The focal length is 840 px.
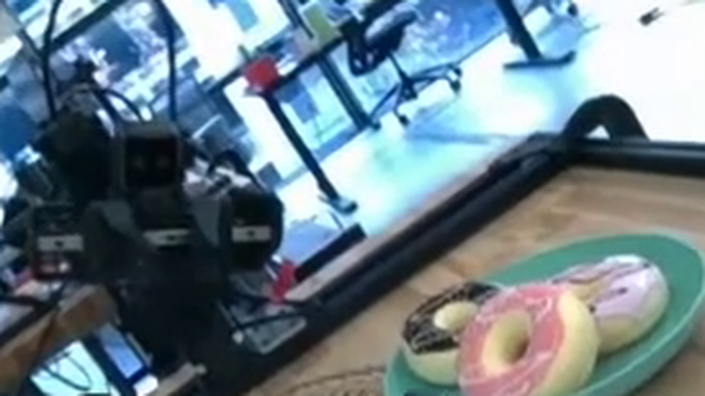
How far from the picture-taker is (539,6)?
4.592 m

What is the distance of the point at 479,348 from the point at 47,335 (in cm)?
139.4

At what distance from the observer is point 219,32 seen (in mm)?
4318

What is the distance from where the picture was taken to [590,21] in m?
4.600

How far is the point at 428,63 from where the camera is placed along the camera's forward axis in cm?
453.3

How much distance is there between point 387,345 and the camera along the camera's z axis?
69.2 cm

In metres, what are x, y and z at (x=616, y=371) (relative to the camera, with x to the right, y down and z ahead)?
(0.131, 0.089, 0.447)

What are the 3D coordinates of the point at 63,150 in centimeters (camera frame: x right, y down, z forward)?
(-21.8, -3.7, 61.4)

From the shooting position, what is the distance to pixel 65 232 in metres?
0.566

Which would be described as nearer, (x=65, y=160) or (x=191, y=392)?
(x=65, y=160)

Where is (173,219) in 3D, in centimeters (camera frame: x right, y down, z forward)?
(-13.1, 1.5, 60.2)

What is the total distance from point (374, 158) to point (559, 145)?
3.632 m

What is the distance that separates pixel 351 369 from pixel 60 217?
10.49 inches

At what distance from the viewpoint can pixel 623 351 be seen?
493 millimetres

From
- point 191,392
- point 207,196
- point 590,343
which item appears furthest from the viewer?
point 191,392

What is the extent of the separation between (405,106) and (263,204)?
392.7 centimetres

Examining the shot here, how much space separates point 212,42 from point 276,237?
3833mm

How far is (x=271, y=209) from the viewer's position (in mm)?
630

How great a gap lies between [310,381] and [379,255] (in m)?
0.182

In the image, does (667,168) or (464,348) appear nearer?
(464,348)

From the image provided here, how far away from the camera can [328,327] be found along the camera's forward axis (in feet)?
2.557

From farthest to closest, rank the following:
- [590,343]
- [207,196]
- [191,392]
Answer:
[191,392] > [207,196] > [590,343]

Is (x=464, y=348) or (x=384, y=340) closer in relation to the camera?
(x=464, y=348)
